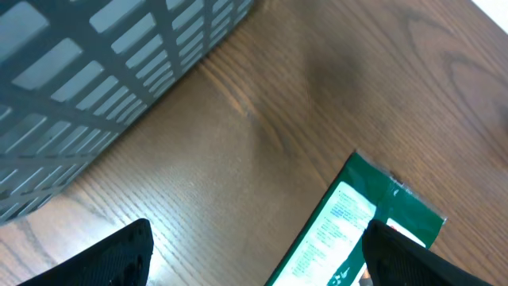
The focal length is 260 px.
Give the lateral move that would center the gripper on the green packet.
129 mm right.
Would moving the gripper 90 mm in its pointing direction leave it still before the green packet? Return a boolean.
True
